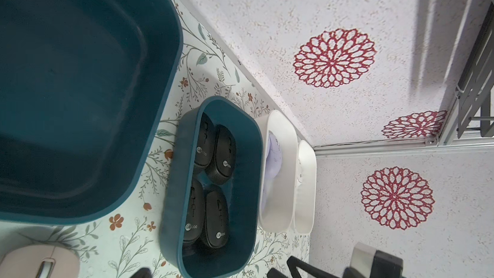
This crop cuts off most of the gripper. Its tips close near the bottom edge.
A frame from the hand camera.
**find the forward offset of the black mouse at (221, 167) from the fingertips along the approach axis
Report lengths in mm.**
That'd be 243 millimeters.

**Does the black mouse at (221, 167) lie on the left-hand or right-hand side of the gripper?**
Left, I think.

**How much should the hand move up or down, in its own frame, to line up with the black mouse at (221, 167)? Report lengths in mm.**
Move 72 millimeters down.

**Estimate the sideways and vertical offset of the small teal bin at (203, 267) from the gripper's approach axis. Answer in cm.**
It's 7 centimeters left and 18 centimeters down.

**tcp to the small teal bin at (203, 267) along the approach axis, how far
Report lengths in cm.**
14 centimeters or so.

